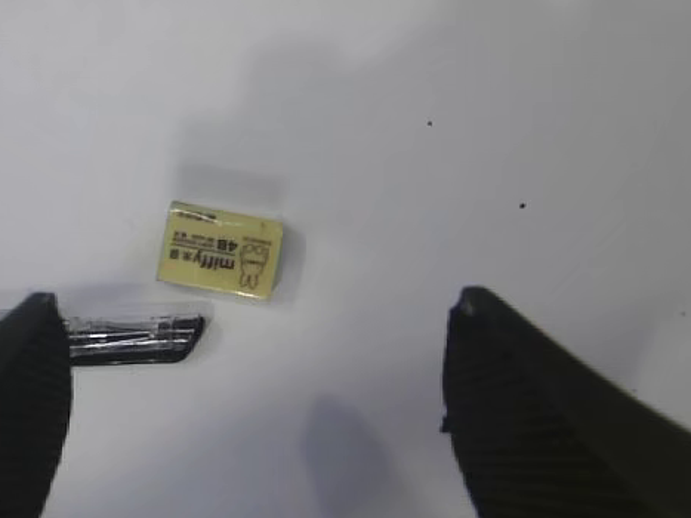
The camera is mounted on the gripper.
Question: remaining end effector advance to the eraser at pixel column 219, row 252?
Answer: around 7.1 cm

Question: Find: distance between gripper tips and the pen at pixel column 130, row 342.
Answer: around 9.1 cm

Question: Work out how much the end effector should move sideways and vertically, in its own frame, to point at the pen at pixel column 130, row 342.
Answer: left 3.3 cm; down 5.6 cm

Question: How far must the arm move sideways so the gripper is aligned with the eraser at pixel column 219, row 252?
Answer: left 0.9 cm

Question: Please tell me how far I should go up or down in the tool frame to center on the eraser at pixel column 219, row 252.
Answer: down 3.2 cm

